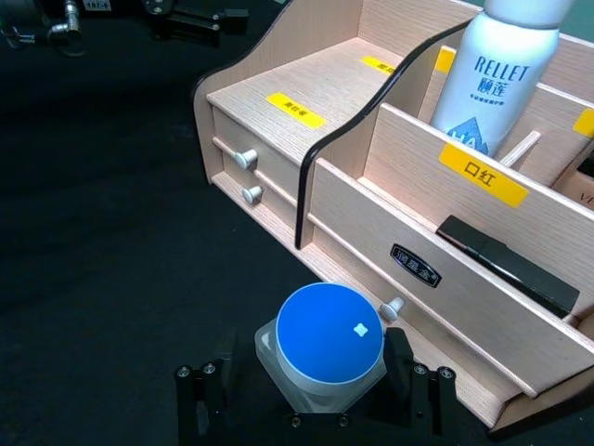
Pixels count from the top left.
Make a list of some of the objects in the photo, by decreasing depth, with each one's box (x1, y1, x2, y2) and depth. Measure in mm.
wooden desktop organizer: [194, 0, 594, 436], 242 mm
white spray bottle: [431, 0, 574, 157], 170 mm

